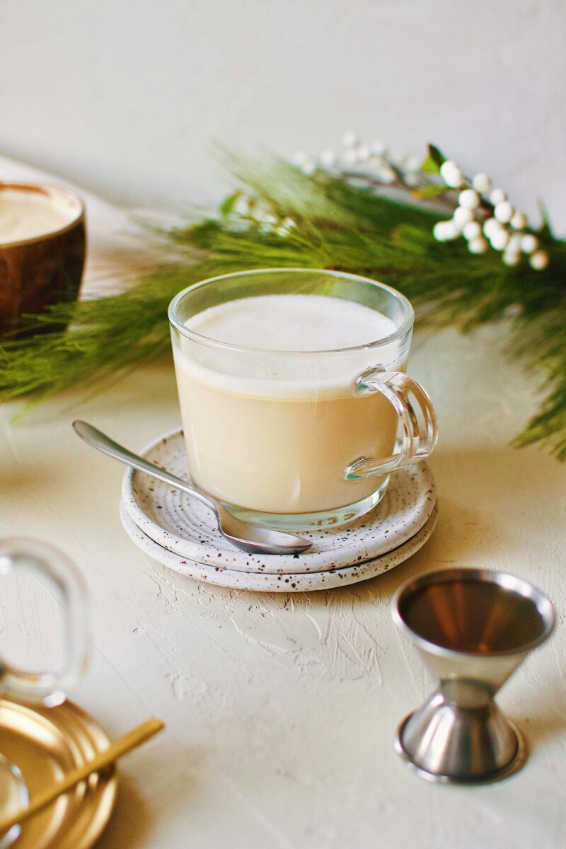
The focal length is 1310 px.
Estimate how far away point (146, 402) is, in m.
0.744
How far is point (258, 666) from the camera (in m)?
0.522
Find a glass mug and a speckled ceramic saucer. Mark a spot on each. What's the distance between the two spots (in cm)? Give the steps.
Glass mug: at (298, 406), depth ≈ 55.5 cm
Speckled ceramic saucer: at (277, 581), depth ≈ 54.3 cm
Gap in the image plane ≈ 7.3 cm
Depth gap = 55.5 - 54.3 = 1.2 cm
Straight-line distance = √(gap in the image plane² + depth gap²) = √(7.3² + 1.2²) = 7.4 cm
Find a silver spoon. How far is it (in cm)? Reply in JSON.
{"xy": [224, 518], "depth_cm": 57.9}
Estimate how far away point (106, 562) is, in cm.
58.2
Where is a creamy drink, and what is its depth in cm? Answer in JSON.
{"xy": [285, 399], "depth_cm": 55.3}
